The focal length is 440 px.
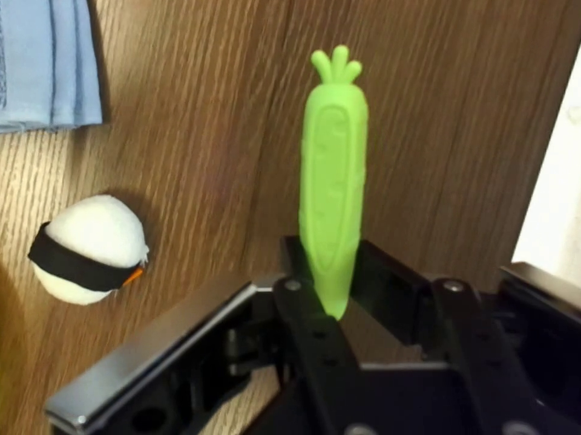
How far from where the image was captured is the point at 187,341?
0.319 ft

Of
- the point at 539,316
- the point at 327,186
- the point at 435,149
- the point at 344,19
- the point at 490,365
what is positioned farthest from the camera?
the point at 435,149

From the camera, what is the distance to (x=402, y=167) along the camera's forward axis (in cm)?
22.9

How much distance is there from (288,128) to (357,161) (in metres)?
0.08

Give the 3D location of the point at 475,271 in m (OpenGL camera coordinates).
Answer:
(0.100, -0.029, -0.248)

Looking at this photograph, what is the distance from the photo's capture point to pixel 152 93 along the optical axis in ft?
0.65

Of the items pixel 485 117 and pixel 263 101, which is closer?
pixel 263 101

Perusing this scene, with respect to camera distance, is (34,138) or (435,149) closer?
(34,138)

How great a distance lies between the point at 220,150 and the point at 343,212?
8.4 cm

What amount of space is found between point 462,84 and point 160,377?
0.20 meters

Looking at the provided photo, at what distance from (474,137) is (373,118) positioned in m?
0.06

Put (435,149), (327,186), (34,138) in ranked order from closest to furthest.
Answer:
(327,186) < (34,138) < (435,149)

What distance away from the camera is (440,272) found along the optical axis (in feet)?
0.80

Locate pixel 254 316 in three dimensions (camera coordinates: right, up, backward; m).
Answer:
(-0.010, -0.028, -0.124)

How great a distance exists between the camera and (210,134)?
0.21 m

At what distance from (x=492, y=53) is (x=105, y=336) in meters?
0.24

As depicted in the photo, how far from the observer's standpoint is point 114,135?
196 millimetres

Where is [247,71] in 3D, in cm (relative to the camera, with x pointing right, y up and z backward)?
(-2.0, 6.8, -20.5)

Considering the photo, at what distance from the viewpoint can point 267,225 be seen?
21.9 centimetres

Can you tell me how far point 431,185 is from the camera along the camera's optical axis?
0.23 meters

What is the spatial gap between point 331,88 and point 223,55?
0.08 m

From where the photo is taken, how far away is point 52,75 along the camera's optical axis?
167 mm
